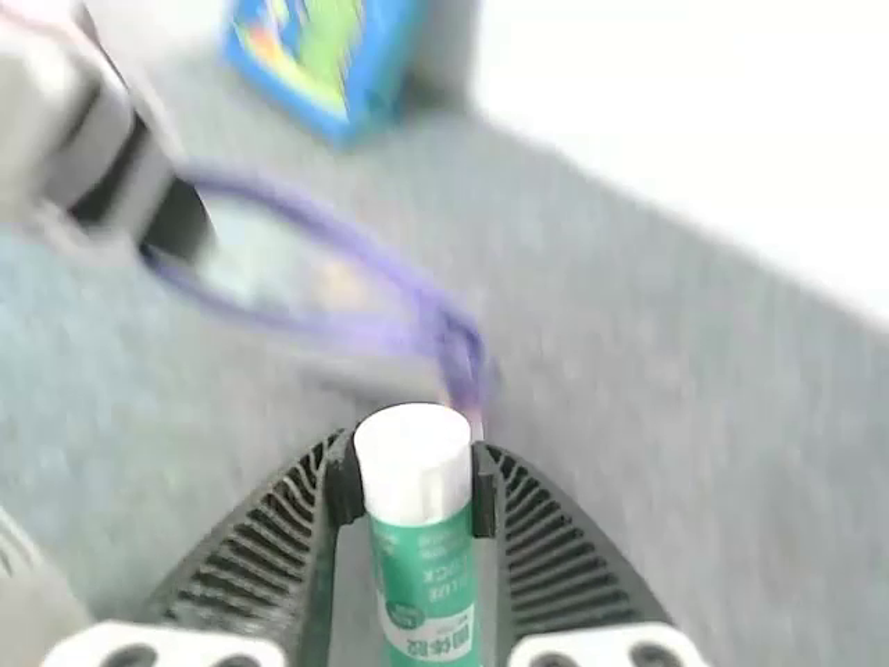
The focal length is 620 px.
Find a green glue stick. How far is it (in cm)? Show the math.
Position in the image: (424, 563)
Edges: (371, 538), (472, 533)
Size in the image = √((472 - 371)² + (538 - 533)²) = 101 px
Physical size ≈ 2.0 cm
Depth = focal length × physical size / size in the image = 620 × 2.0 / 101 = 12.3 cm
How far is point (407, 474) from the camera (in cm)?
11.4
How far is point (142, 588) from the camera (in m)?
0.305
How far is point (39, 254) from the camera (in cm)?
45.3
